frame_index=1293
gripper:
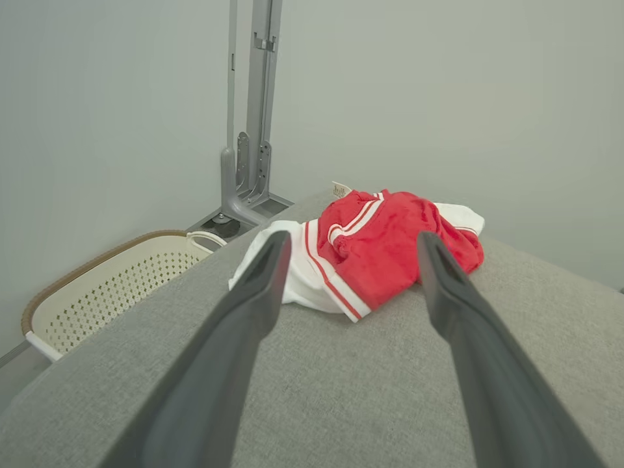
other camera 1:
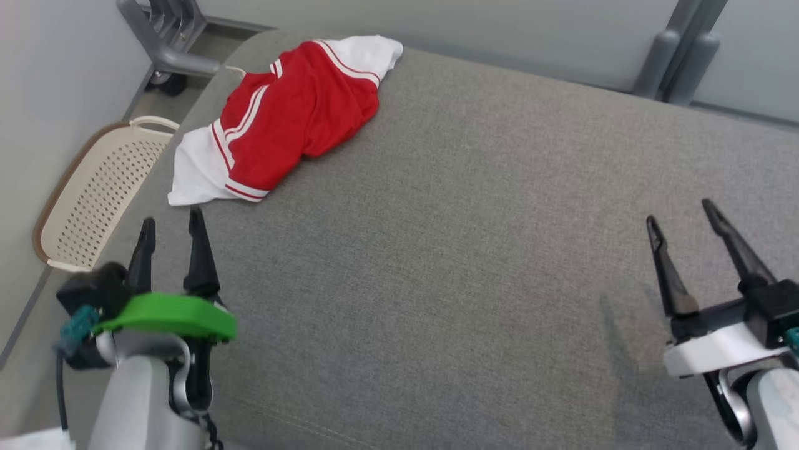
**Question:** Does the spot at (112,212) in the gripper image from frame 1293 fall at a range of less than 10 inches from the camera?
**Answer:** no

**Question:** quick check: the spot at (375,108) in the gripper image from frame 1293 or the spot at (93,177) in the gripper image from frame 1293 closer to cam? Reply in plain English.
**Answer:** Looks like the spot at (93,177) in the gripper image from frame 1293.

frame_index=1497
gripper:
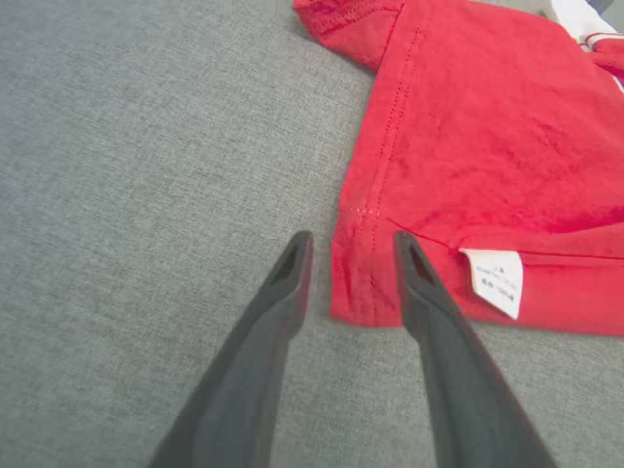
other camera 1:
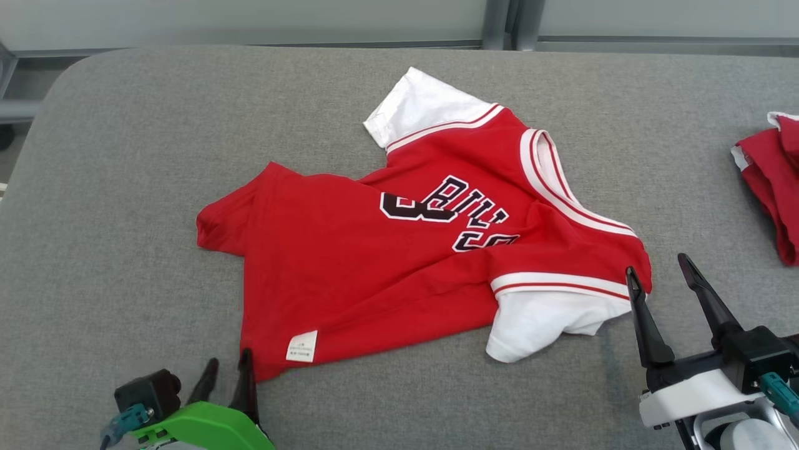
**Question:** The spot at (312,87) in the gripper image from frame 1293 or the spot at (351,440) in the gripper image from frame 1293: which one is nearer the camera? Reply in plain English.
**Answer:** Should be the spot at (351,440) in the gripper image from frame 1293.

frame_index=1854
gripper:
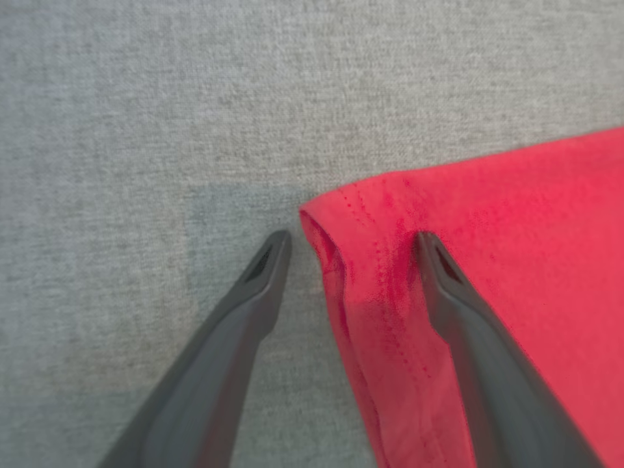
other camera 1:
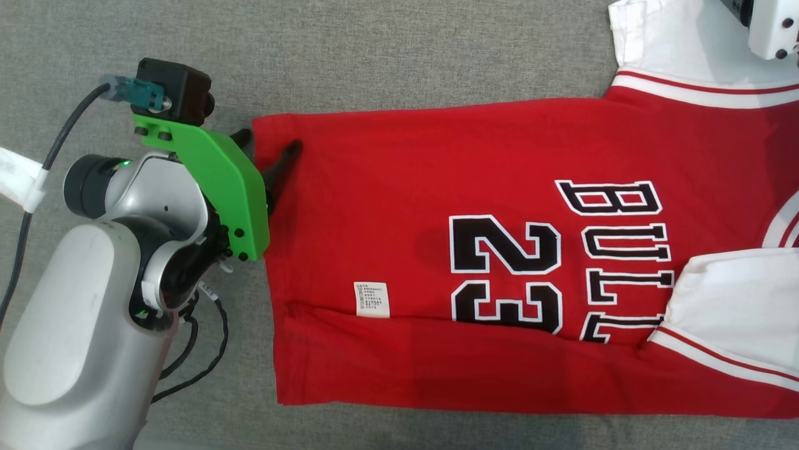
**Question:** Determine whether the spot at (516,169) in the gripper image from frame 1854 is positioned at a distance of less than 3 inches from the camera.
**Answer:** no

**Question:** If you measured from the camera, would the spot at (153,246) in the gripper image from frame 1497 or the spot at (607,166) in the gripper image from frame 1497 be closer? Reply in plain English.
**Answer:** Looks like the spot at (153,246) in the gripper image from frame 1497.

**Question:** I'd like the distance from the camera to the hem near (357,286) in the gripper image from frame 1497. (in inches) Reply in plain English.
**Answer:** Its depth is about 4.8 inches.

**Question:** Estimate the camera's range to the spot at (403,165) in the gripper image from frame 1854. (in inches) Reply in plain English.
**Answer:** The camera is 3.6 inches from the spot at (403,165) in the gripper image from frame 1854.

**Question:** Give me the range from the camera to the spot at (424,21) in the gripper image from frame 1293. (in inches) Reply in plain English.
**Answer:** I'd say 21.6 inches.

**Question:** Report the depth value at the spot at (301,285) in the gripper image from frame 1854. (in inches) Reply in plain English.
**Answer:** Depth: 3.7 inches.

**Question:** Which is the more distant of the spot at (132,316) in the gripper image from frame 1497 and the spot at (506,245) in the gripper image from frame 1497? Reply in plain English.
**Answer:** Probably the spot at (506,245) in the gripper image from frame 1497.

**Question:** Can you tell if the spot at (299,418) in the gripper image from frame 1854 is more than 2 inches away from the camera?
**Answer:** yes

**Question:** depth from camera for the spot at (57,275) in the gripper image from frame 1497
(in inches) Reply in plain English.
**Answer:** I'd estimate 4.6 inches.

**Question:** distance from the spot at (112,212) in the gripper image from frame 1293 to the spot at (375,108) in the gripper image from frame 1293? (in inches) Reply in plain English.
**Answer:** Looks like 20.8 inches.

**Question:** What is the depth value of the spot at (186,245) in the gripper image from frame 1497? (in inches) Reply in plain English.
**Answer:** The spot at (186,245) in the gripper image from frame 1497 sits about 4.9 inches away.

